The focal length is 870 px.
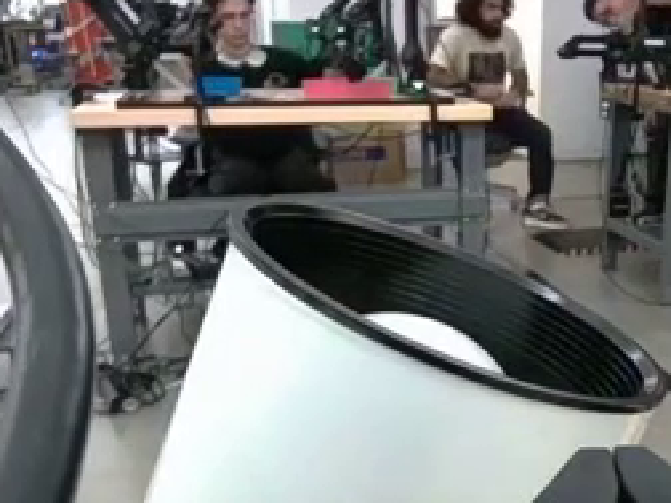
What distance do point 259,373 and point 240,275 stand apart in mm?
19

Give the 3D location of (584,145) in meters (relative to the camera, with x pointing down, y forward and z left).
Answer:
(-0.704, 5.514, -1.611)

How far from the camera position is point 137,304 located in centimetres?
309.0

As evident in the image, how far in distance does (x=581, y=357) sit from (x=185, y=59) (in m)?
2.99

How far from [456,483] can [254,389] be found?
42 millimetres

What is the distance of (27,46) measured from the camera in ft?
15.84

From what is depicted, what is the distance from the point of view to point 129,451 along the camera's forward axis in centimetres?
250.9

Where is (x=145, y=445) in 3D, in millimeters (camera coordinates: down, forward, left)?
(545, 2539, 513)

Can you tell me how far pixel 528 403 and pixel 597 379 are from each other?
0.209 ft

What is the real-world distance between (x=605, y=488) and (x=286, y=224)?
0.14 meters

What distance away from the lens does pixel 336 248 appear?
0.749 feet

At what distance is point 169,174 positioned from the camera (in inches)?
128.52

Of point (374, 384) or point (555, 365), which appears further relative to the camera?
point (555, 365)

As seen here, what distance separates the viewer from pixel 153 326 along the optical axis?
318.9cm

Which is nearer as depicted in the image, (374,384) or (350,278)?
(374,384)

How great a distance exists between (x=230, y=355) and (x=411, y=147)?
319.9 centimetres

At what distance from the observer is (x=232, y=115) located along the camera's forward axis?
2807 millimetres

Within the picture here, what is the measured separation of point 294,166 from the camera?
323.3cm

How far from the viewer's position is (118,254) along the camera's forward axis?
9.983ft

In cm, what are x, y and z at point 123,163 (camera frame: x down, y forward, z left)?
(-26.7, 298.8, 64.0)
